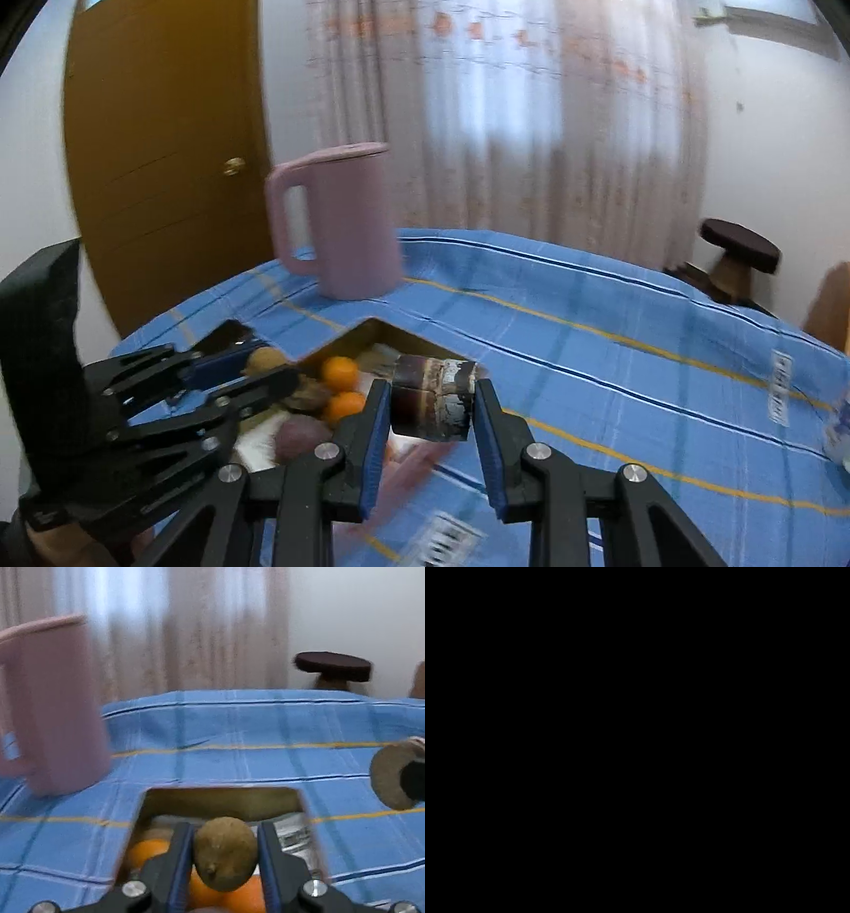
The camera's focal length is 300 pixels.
Prompt: Tell me if the brown kiwi located at 226,852 is nearer to the camera than 2 inches.
Response: no

Prompt: Tell me if the stool located at 332,667 is nearer to the camera than 60 inches.
Response: no

Prompt: Tell me if the open tin box located at 223,800 is nearer to the camera than 30 inches.
Response: yes

Prompt: Tell me if the pink pitcher located at 41,704 is nearer to the camera than 6 inches.
Response: no

